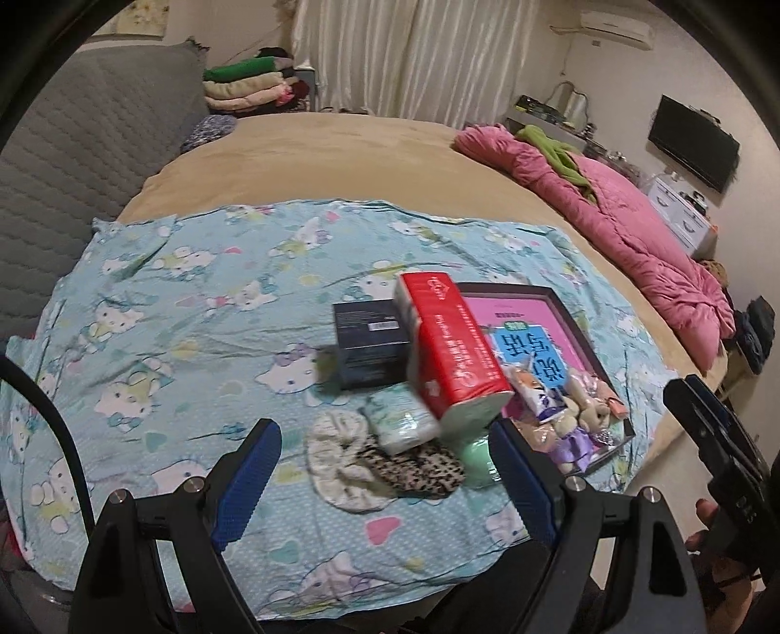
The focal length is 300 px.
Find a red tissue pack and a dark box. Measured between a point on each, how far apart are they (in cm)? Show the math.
Red tissue pack: pixel (456, 373), depth ≈ 27.3 cm
Dark box: pixel (372, 337), depth ≈ 31.7 cm
Difference across the image ≈ 8.7 cm
Depth difference = 31.7 - 27.3 = 4.4 cm
Distance = √(difference across the image² + depth difference²) = √(8.7² + 4.4²) = 9.7 cm
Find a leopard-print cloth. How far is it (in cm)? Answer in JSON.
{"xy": [426, 469], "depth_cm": 27.4}
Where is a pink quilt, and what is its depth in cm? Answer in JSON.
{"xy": [624, 227], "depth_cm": 71.9}
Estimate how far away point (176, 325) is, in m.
0.348
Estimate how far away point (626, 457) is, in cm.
32.4
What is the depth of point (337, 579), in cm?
21.1
